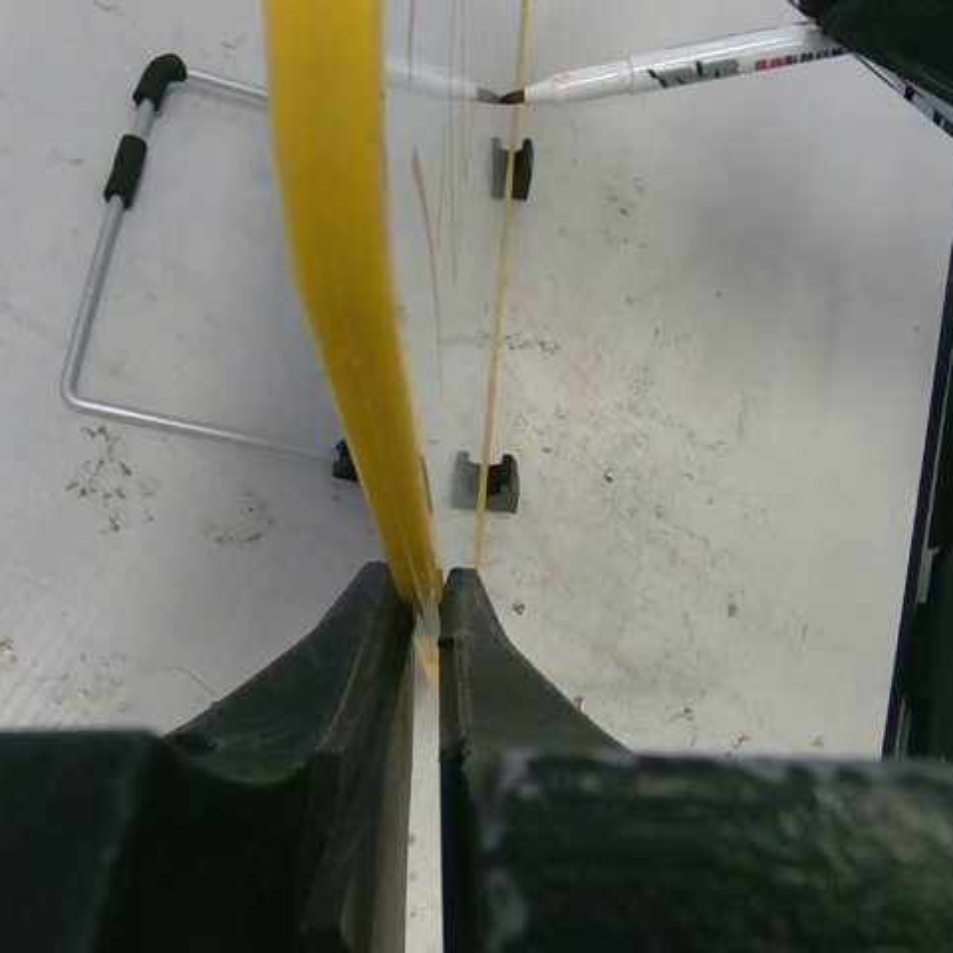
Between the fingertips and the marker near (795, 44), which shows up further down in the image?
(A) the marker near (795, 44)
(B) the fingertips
B

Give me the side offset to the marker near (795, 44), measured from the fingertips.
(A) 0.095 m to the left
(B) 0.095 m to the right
B

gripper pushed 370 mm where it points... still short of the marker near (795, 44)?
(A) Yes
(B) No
B

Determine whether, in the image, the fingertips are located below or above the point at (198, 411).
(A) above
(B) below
B

